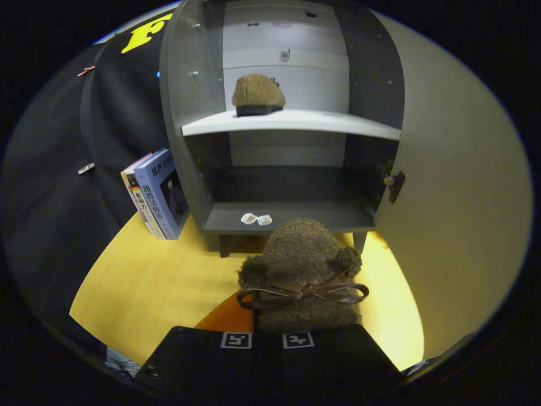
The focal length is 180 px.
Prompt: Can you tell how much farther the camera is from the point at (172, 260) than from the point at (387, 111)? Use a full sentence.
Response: The camera's distance to the point at (172, 260) is greater than its distance to the point at (387, 111) by 0.160 m.

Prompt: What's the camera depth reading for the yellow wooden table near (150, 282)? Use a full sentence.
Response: Along the camera's viewing axis, the yellow wooden table near (150, 282) is 0.329 m out.

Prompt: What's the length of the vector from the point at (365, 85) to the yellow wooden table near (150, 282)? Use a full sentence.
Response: The yellow wooden table near (150, 282) lies at a distance from the point at (365, 85) of about 0.712 m.

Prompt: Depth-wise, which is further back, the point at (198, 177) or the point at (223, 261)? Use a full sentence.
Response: In terms of distance to the camera, between the point at (198, 177) and the point at (223, 261) the larger belongs to the point at (223, 261).

